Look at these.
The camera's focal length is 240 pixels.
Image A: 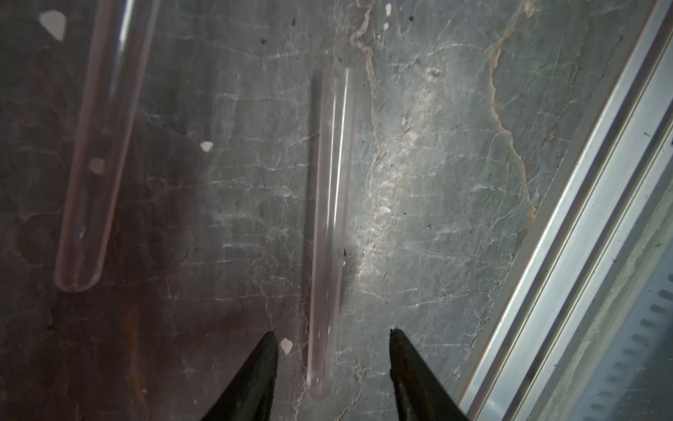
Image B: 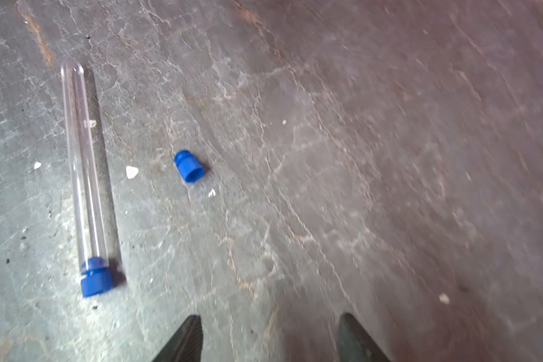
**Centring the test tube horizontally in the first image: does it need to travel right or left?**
right

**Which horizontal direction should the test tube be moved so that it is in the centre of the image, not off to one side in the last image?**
right

